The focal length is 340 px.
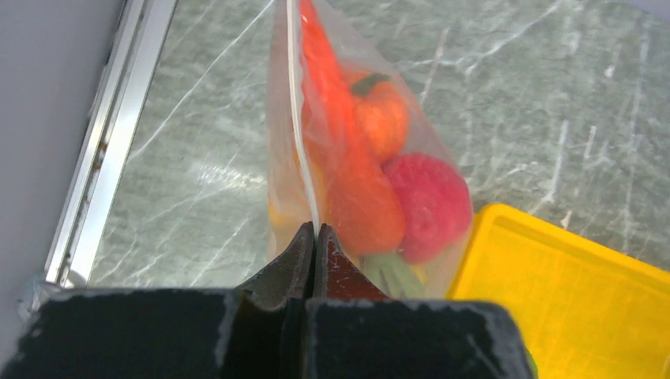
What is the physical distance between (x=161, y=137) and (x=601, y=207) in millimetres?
525

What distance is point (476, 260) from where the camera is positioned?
1.098ft

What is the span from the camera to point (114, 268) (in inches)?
13.40

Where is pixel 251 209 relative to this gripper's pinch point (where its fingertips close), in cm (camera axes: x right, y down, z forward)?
(-8.1, 0.1, 21.1)

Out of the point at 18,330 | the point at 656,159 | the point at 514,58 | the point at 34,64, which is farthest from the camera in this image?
the point at 656,159

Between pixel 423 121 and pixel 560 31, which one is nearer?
pixel 423 121

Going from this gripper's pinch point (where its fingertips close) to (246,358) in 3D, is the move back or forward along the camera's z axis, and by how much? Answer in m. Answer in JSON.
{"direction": "back", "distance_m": 0.109}

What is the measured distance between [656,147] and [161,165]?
59.9 centimetres

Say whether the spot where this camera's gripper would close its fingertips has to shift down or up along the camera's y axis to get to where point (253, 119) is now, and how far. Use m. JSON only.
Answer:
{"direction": "up", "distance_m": 0.093}

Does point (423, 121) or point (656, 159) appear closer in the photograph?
point (423, 121)

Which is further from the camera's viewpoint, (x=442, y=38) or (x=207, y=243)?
(x=442, y=38)

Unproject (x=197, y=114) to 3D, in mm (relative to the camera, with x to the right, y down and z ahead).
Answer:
(-141, -79, 349)

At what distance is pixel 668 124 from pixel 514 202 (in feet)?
0.788

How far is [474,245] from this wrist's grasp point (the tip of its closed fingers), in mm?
237

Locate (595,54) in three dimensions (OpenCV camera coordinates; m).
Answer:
(0.325, -0.171, 0.419)

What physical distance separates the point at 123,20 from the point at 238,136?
0.567ft

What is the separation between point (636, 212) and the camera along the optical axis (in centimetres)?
43.3

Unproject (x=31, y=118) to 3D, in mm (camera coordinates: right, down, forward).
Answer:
(-260, -64, 290)

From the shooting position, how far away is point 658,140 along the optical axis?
436mm

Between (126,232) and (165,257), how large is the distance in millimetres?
46

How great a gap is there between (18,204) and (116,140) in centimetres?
9.8

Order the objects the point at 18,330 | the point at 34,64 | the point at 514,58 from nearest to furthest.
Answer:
1. the point at 34,64
2. the point at 18,330
3. the point at 514,58

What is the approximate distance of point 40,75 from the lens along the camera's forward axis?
28.6 centimetres

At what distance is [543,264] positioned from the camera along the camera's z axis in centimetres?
41.2

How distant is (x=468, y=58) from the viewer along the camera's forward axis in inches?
15.49

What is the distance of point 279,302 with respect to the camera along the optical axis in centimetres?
7.0

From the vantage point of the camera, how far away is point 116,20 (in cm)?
35.5
